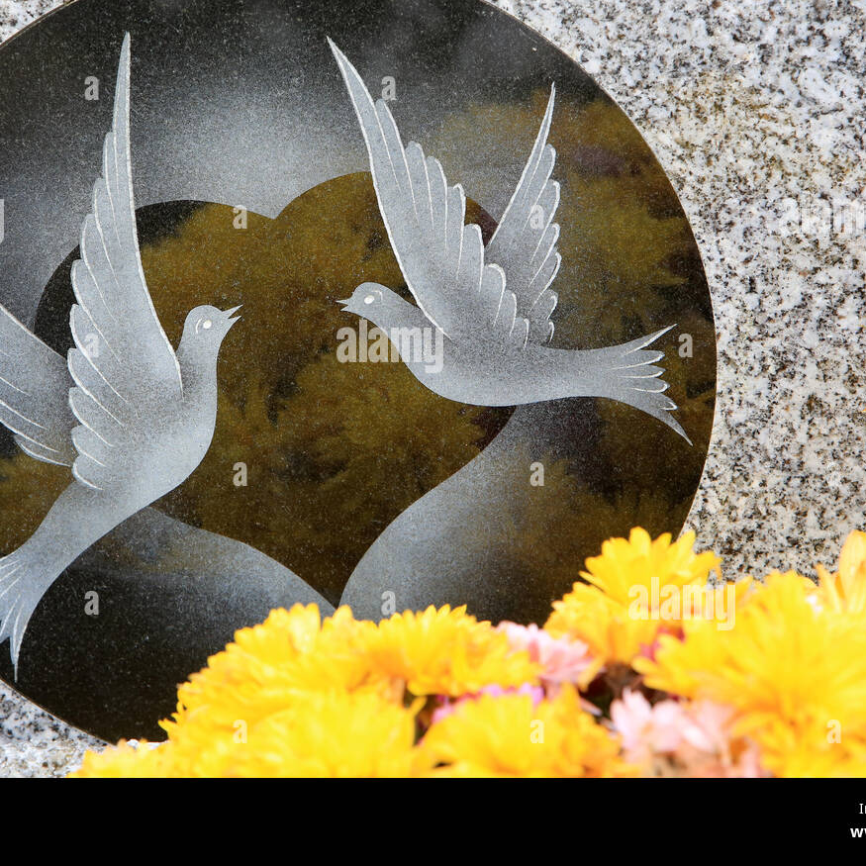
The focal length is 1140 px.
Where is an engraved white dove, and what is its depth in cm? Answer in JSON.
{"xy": [93, 390], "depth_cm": 38.2}
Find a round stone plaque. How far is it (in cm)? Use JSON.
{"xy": [264, 327], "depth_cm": 38.6}
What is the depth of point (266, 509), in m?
0.387
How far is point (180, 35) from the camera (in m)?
0.380
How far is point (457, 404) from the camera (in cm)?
38.7
